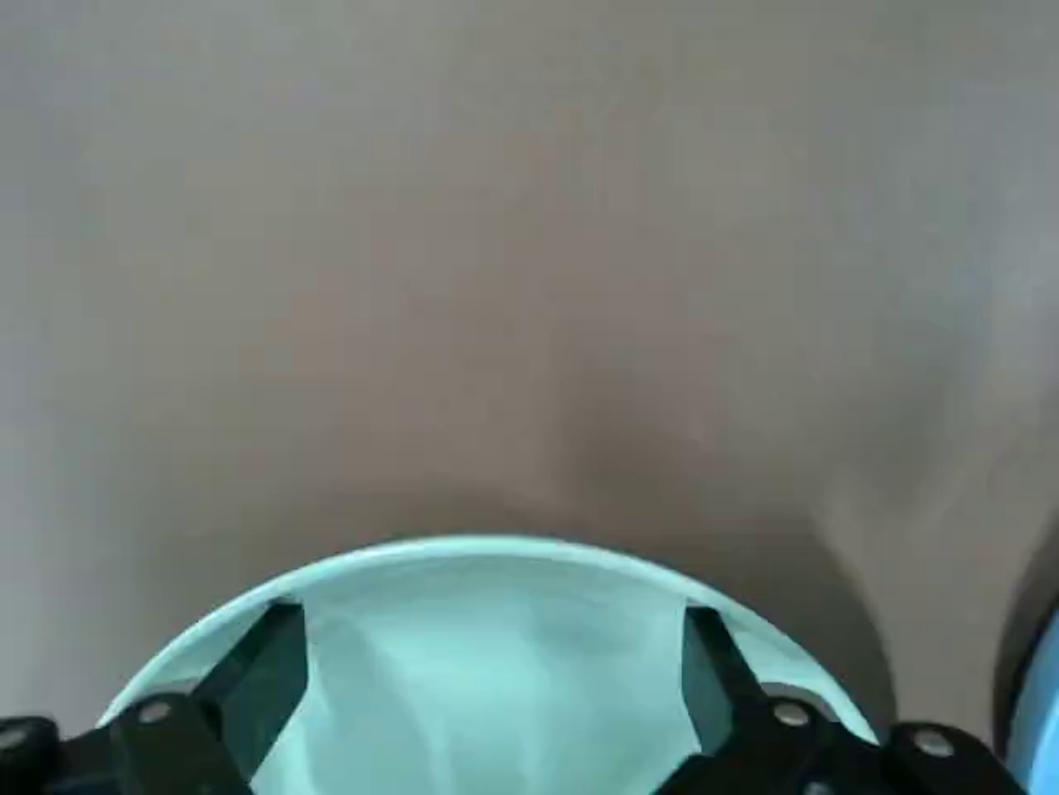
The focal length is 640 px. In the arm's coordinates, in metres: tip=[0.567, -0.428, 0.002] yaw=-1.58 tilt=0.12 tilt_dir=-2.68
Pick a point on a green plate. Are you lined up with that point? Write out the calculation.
Green plate: pixel (497, 603)
Going straight down, the gripper lands at: (498, 615)
Gap right in the image ≈ 0.000 m
Gap up in the image ≈ 0.005 m
Image right, in the arm's axes = (cos(yaw), sin(yaw)) = (cos(-1.58), sin(-1.58)) = (-0.009, -1.000)
Image up, in the arm's axes = (-sin(yaw), cos(yaw)) = (1.000, -0.009)
Move = gap right × image right + gap up × image up = 0.000 × (-0.009, -1.000) + 0.005 × (1.000, -0.009) = (0.005, 0.000) m
Goal = tip + move = (0.567, -0.428) + (0.005, 0.000) = (0.572, -0.428) m
Distance to move = √(0.005² + 0.000²) = 0.005 m
Lined up (within 0.02 m)? 0.005 < 0.02, so yes
